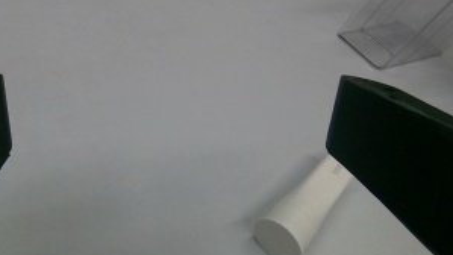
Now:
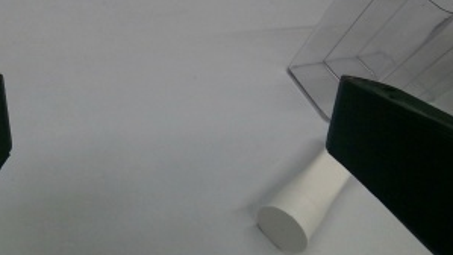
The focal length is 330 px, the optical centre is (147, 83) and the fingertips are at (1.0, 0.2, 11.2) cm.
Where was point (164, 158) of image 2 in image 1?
[164, 171]
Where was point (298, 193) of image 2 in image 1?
[293, 207]
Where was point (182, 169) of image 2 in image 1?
[181, 181]
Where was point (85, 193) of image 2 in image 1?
[87, 203]
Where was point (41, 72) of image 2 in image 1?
[46, 85]
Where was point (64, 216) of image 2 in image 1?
[66, 225]
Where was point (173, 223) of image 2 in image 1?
[172, 235]
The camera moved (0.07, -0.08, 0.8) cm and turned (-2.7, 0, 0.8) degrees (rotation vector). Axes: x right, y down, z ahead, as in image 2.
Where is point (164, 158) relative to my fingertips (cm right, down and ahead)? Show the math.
In image 1: (164, 171)
Lens distortion: small
Corrected for the turn = (164, 171) rotated by (2.7, 0, -0.8) degrees = (165, 154)
Parallax in y = 154 − 158 = -4 px, too small to triangulate
Depth by eye ≈ 19.9 cm
Right of the camera = (x − centre x) × depth ÷ focal length = (164 − 147) × 19.9 ÷ 330 = 1.0 cm
Down from the camera = (y − centre y) × depth ÷ focal length = (158 − 83) × 19.9 ÷ 330 = 4.5 cm
Offset = (right, down, depth) − fingertips = (1.0, 4.5, 19.9) − (1.0, 0.2, 11.2) = (0.0, 4.3, 8.7) cm
If I closed now, would that point be between the fingertips? no
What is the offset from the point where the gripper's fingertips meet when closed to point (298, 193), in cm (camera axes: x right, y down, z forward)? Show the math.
In image 1: (293, 207)
Lens distortion: small
Corrected for the turn = (293, 207) rotated by (2.7, 0, -0.8) degrees = (292, 188)
Parallax in x = 292 − 298 = -6 px, too small to triangulate
Depth by eye ≈ 17.2 cm
Right of the camera = (x − centre x) × depth ÷ focal length = (298 − 147) × 17.2 ÷ 330 = 7.9 cm
Down from the camera = (y − centre y) × depth ÷ focal length = (193 − 83) × 17.2 ÷ 330 = 5.7 cm
Offset = (right, down, depth) − fingertips = (7.9, 5.7, 17.2) − (1.0, 0.2, 11.2) = (6.9, 5.5, 6.0) cm
If I closed now, would that point be between the fingertips? no
